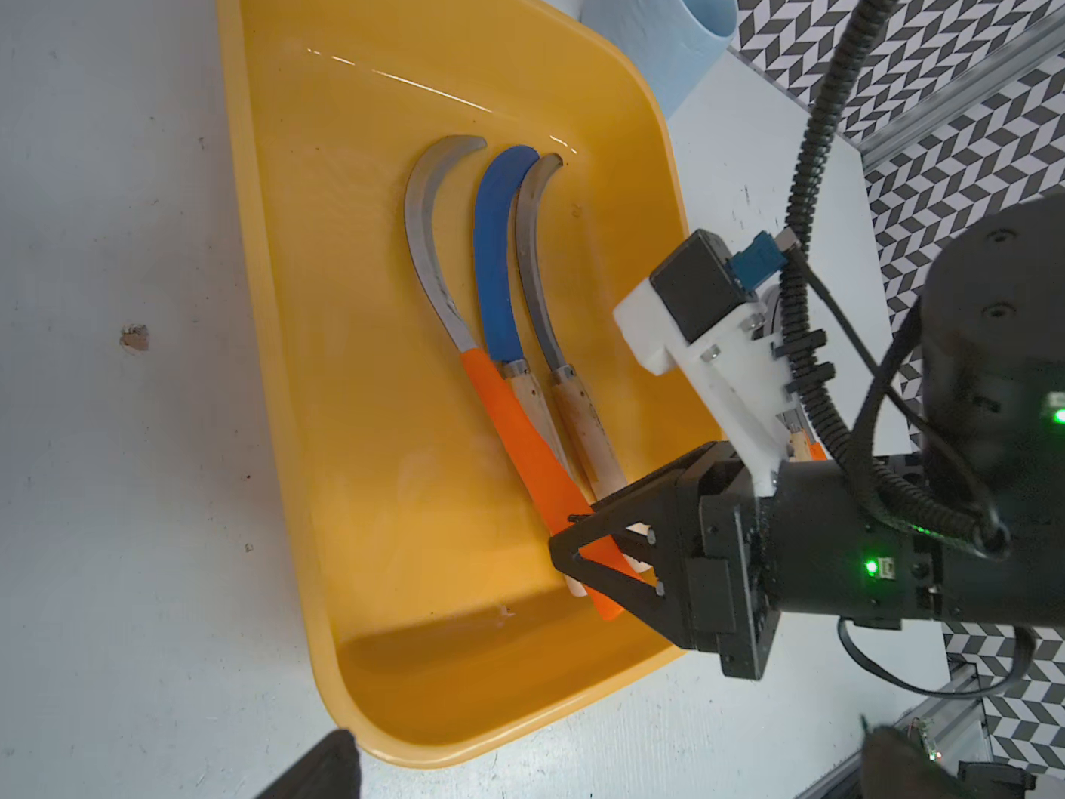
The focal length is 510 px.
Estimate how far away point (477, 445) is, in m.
0.298
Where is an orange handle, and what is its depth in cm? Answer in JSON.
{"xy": [555, 492], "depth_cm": 27.0}
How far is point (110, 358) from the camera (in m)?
0.208
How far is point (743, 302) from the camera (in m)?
0.187
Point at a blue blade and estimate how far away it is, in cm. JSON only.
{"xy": [505, 174], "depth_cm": 32.7}
